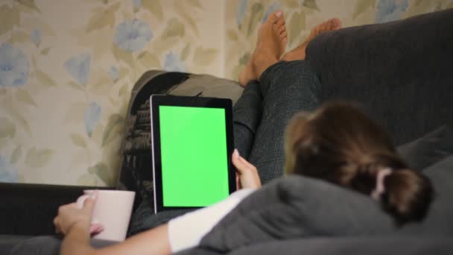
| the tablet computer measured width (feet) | 0.5 |
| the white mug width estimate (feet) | 0.3 |
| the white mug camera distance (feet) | 4.9 |
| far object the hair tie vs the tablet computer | tablet computer |
